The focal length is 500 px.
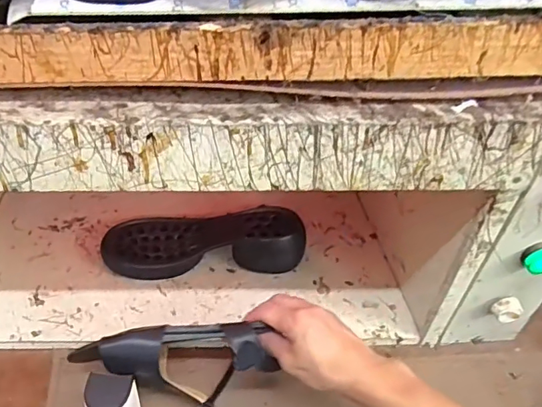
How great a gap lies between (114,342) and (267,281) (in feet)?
0.766

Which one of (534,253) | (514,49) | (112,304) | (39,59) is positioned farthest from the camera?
(112,304)

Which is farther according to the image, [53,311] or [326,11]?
[53,311]

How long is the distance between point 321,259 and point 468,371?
0.687ft

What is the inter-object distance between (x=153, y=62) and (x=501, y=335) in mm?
477

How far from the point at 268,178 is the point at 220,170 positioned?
39 mm

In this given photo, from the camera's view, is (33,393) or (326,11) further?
(33,393)

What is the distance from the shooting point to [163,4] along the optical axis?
0.386 metres

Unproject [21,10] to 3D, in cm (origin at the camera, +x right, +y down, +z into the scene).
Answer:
(-19.4, -14.8, 38.4)

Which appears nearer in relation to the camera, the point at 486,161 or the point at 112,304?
the point at 486,161

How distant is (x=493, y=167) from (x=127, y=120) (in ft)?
0.945

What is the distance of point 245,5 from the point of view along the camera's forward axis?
1.287 ft

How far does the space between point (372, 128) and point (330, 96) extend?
0.131 feet

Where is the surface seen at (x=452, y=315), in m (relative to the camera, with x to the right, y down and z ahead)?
(0.186, 0.121, 0.555)

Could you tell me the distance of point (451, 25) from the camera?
0.393 metres

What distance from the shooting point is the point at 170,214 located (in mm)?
703

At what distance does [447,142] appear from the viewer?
1.372 ft

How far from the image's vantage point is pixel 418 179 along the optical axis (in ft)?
1.426

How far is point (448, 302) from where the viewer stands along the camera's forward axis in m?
0.539

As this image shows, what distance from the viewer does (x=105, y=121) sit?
14.50 inches

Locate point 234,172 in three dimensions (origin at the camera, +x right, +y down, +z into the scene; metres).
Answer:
(-0.031, -0.023, 0.407)

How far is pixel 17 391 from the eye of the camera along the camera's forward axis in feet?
1.533

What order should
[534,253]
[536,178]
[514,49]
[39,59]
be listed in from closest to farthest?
[39,59], [514,49], [536,178], [534,253]
